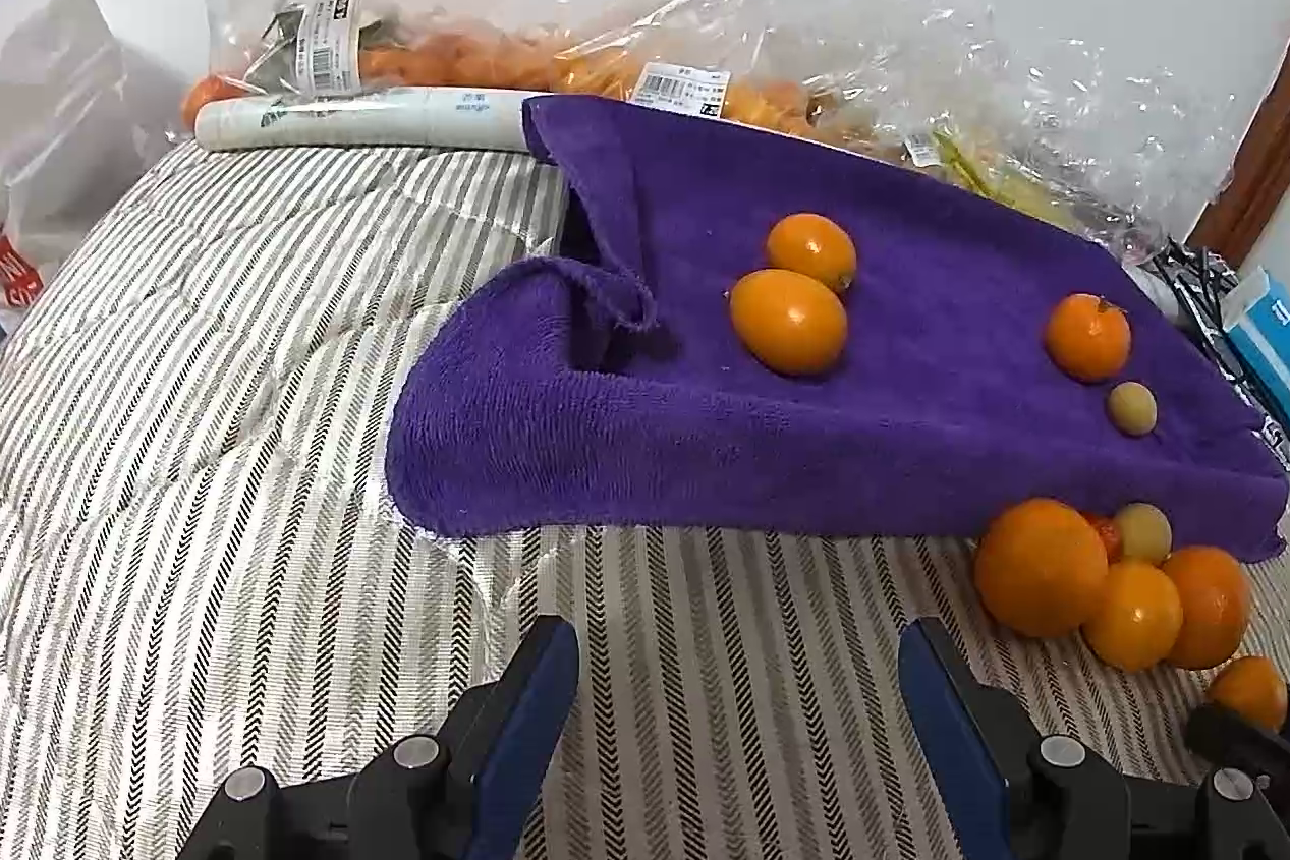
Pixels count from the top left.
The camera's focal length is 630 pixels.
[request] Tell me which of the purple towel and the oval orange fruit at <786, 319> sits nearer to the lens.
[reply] purple towel
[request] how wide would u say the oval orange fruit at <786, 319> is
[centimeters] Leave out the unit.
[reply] 3.9
